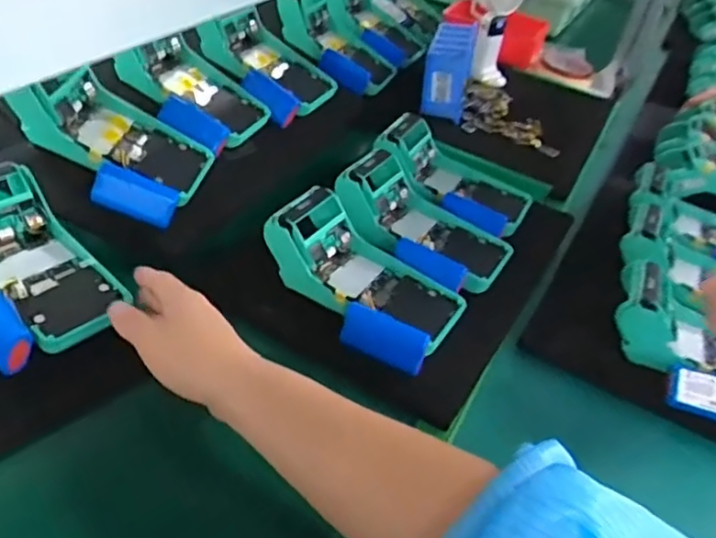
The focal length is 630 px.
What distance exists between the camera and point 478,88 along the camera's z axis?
2.998 ft

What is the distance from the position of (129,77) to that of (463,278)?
0.39m

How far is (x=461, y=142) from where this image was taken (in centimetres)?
85.4

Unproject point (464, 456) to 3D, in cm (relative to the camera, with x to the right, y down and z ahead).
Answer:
(5.6, 9.8, 32.8)

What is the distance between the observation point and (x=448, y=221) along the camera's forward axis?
0.63 meters

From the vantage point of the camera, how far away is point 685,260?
681 millimetres

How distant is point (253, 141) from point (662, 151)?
1.808 feet

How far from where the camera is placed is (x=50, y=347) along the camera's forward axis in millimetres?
448

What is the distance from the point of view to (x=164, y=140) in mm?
587

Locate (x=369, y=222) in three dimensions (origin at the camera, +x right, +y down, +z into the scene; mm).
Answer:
(11, -43, 579)

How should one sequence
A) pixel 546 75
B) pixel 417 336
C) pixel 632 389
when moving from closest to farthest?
pixel 417 336 < pixel 632 389 < pixel 546 75

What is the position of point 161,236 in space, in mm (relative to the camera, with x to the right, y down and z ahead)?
(-170, -28, 540)

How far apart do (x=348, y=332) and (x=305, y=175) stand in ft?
0.91

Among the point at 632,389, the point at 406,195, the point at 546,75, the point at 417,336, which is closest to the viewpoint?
the point at 417,336

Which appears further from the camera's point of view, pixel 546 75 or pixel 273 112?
pixel 546 75

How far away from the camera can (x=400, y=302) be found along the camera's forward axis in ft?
1.72

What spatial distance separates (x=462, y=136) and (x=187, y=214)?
1.402 ft

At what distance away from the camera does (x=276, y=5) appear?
31.34 inches

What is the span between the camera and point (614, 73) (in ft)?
3.33

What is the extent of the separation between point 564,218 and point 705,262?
0.15 metres

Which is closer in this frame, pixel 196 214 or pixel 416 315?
pixel 416 315

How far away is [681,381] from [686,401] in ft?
0.06

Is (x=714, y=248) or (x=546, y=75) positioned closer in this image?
(x=714, y=248)
